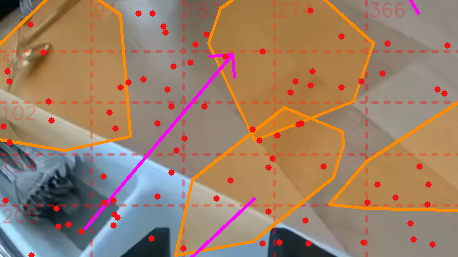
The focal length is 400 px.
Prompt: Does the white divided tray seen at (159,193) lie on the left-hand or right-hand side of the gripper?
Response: Left.

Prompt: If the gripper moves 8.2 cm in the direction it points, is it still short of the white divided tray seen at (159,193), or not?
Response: No.

